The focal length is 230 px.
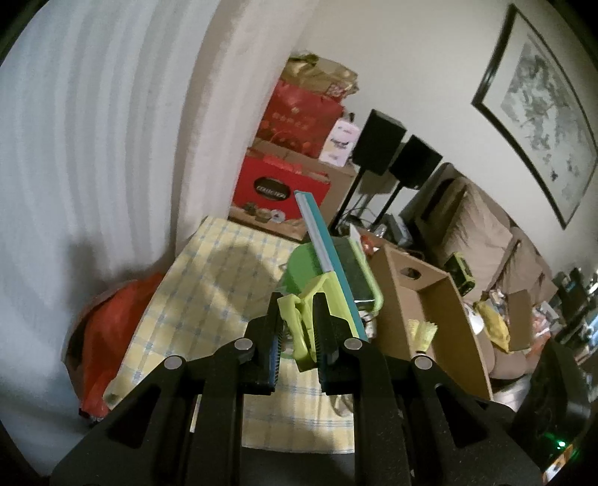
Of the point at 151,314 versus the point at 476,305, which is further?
the point at 476,305

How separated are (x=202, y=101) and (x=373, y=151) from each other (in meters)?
0.693

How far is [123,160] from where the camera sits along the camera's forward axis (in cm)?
27.2

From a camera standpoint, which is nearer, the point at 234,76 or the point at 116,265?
the point at 234,76

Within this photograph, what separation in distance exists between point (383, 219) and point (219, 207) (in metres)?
1.011

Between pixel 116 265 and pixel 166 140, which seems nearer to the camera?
pixel 166 140

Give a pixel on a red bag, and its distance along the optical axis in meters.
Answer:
[108, 329], 0.310 meters

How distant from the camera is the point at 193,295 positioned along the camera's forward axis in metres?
0.327

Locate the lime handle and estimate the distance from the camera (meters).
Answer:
(299, 318), 0.108 meters

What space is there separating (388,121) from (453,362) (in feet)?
2.555

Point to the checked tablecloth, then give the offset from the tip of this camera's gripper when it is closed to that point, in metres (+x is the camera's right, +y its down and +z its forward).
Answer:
(209, 283), offset (-0.142, 0.035, 0.224)

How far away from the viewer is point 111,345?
293mm

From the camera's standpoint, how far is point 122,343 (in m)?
0.310

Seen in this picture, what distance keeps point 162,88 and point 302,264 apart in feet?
0.997

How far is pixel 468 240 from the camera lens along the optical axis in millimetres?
904

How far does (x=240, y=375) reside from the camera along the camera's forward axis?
65mm

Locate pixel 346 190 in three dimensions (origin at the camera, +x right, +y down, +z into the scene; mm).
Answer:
(174, -179, 796)

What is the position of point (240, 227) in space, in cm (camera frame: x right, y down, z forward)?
(-12.0, -2.8, 48.3)

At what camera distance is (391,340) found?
0.329m

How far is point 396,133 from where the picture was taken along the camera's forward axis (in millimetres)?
728
